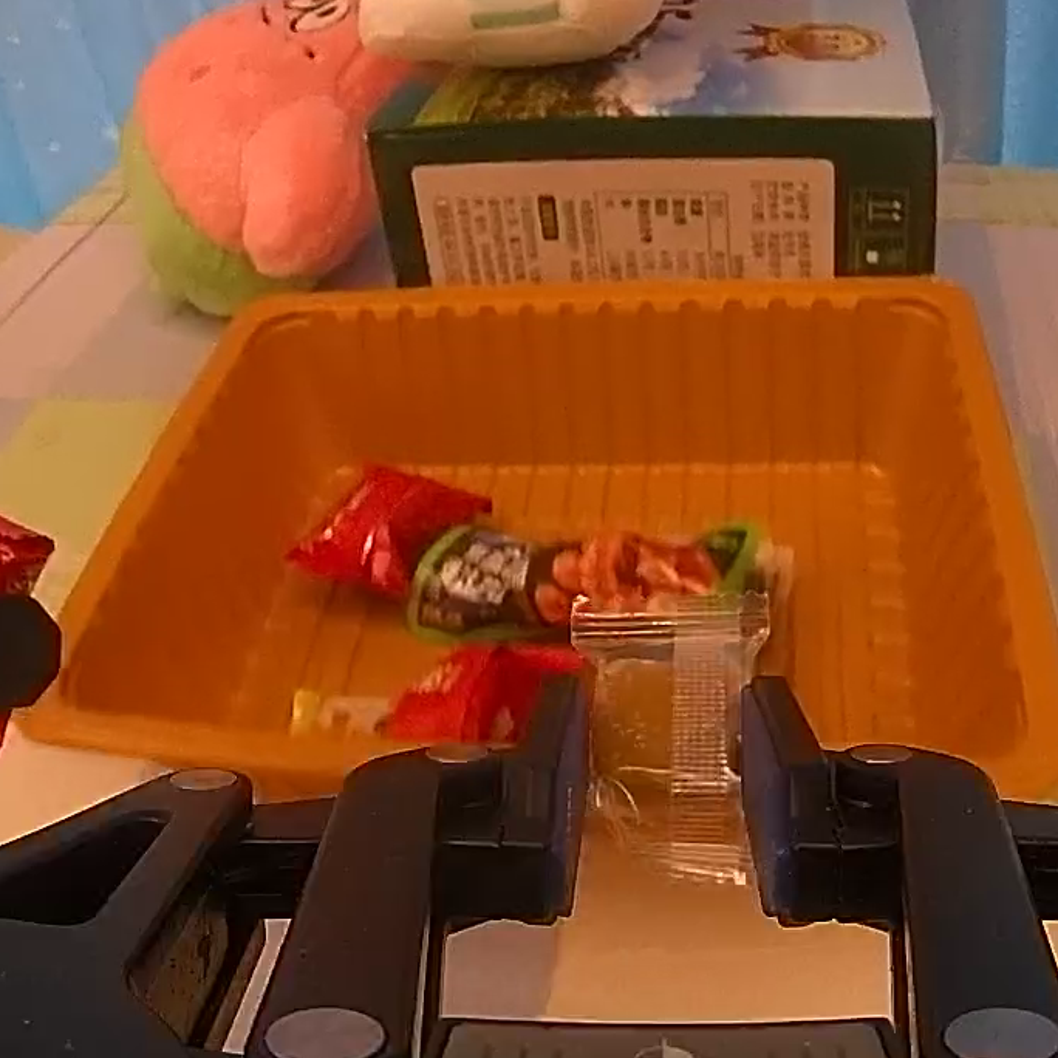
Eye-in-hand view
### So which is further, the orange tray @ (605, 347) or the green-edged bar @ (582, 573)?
Looks like the orange tray.

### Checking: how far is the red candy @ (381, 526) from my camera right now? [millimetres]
It's 370 millimetres away.

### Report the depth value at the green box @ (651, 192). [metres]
That's 0.398 metres.

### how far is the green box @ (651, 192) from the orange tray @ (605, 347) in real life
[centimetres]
About 5.7 centimetres, straight-line.

